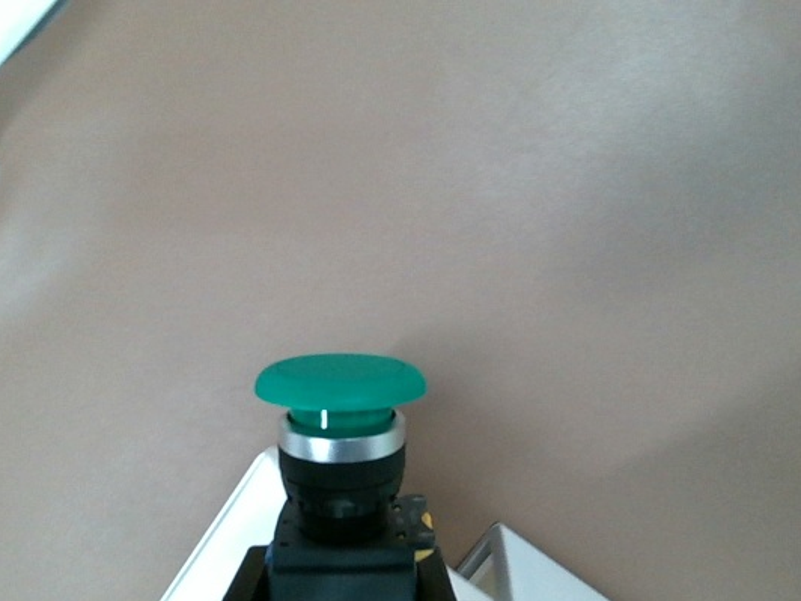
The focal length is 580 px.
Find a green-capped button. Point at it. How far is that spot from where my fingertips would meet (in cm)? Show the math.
Where the fingertips would meet: at (344, 576), depth ≈ 16.4 cm
Green-capped button: at (338, 395), depth ≈ 12.4 cm
Ahead = object depth - fingertip depth = 12.4 - 16.4 = -4.0 cm
Right of the fingertips ≈ 0.1 cm
Down from the fingertips ≈ -5.3 cm
Straight-line distance = sqrt(ahead^2 + right^2 + down^2) = sqrt((-4.0)^2 + 0.1^2 + (-5.3)^2) = 6.6 cm
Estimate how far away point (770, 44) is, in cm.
32.0
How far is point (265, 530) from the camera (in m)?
0.32
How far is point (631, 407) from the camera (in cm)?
36.9
